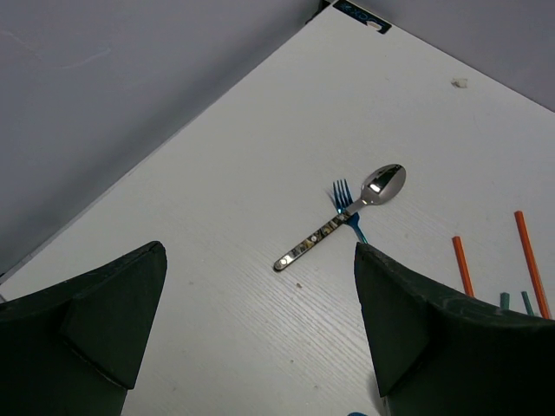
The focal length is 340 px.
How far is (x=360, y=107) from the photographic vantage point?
0.514 metres

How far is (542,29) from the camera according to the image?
1.592 feet

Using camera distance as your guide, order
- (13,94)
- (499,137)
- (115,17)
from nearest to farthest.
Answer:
1. (13,94)
2. (115,17)
3. (499,137)

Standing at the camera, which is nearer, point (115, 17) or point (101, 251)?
point (115, 17)

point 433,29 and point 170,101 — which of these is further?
point 433,29

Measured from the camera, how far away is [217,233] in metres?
0.408

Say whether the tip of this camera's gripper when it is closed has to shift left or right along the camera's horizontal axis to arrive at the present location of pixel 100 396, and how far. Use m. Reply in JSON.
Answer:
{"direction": "left", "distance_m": 0.043}

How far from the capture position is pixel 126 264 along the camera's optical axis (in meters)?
0.112

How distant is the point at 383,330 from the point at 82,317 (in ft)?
0.289

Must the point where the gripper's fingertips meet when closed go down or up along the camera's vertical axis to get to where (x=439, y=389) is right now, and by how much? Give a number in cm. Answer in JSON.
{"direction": "down", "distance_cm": 2.2}

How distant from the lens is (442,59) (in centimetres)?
57.6

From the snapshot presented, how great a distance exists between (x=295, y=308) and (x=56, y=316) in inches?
12.66

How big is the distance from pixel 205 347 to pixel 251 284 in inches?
3.16

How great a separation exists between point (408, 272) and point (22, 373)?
0.101 meters

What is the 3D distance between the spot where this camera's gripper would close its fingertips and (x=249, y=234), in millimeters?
262

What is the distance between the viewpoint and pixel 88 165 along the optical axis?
0.421 m

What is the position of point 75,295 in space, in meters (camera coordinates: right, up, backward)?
(-0.049, -0.021, -0.085)

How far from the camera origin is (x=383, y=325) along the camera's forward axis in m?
0.109

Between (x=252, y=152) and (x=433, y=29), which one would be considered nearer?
(x=252, y=152)

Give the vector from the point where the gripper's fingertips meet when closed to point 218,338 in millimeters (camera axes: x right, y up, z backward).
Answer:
(-50, -117, -208)

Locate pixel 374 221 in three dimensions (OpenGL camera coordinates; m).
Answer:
(0.131, -0.013, -0.432)

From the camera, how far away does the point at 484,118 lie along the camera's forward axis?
1.724 ft

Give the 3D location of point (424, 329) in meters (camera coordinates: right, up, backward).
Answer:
(0.036, -0.028, -0.080)

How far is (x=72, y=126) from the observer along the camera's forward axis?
371mm

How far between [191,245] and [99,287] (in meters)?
0.309

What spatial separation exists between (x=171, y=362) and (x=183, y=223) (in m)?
0.155

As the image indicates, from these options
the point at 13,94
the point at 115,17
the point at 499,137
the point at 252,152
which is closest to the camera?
the point at 13,94
